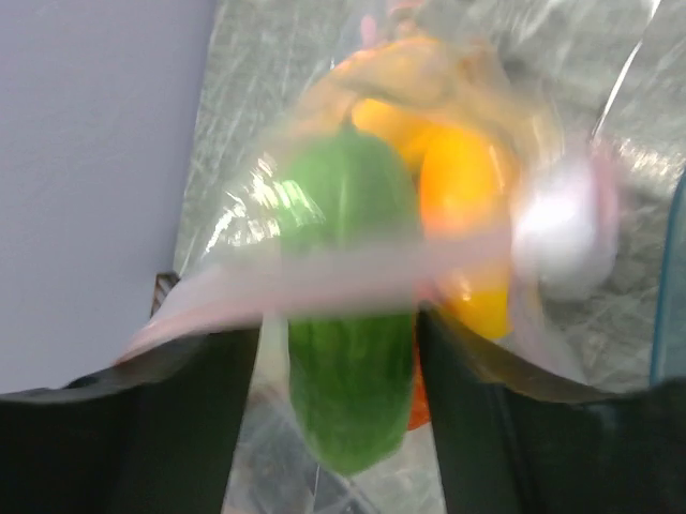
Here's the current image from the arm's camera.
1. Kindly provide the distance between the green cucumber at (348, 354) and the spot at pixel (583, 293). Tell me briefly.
It comes to 17.8 centimeters.
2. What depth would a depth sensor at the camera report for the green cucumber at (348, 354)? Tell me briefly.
13.2 centimeters.
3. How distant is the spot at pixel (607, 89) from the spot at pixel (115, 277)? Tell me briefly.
Best guess: 67.0 centimeters.
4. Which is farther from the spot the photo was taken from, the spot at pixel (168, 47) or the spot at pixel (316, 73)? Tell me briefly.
The spot at pixel (168, 47), by depth.
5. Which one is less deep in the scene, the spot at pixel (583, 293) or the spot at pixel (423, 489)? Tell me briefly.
The spot at pixel (583, 293), it seems.
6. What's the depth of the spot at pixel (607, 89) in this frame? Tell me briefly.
23.3 centimeters, roughly.
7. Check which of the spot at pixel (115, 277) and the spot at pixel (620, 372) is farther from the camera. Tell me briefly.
The spot at pixel (115, 277) is the more distant one.
